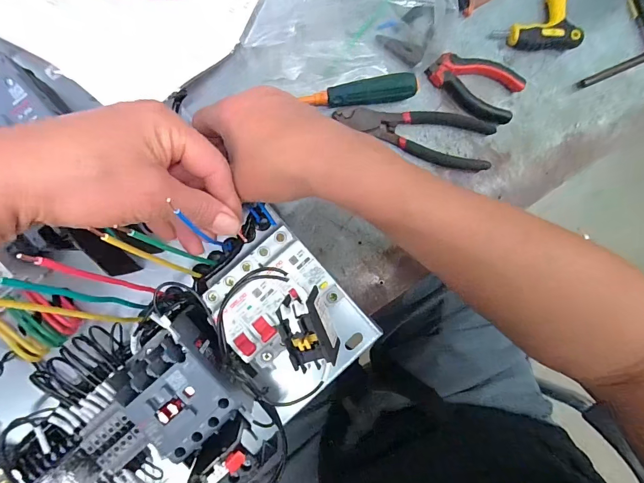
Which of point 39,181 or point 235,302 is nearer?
point 39,181

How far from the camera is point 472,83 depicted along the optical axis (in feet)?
1.21

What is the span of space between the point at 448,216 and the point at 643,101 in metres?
0.33

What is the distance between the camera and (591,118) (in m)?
0.38

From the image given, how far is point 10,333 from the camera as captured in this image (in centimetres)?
29.3

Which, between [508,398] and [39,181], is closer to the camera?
[39,181]

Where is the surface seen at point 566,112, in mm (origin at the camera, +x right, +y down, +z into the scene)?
(257, -136, 379)

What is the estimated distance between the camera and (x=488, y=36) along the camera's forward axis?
36.7cm

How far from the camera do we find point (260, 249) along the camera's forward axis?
0.29 m

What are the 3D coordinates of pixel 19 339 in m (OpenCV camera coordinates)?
(-0.248, 0.081, 0.296)

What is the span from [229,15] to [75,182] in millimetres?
247

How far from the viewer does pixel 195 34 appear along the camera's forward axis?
13.11 inches

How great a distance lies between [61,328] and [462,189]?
0.34 metres

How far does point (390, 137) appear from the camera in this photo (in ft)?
1.17

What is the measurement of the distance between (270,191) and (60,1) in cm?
27.7

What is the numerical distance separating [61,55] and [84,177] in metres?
0.18

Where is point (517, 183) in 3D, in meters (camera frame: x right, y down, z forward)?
(0.200, -0.059, 0.368)

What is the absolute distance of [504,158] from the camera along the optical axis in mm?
370

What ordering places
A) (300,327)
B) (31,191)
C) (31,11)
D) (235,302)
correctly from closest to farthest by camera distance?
(31,191) → (300,327) → (235,302) → (31,11)

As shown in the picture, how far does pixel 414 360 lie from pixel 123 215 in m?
0.38

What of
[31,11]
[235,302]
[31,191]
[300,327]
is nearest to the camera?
[31,191]

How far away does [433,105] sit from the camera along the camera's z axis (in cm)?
36.3
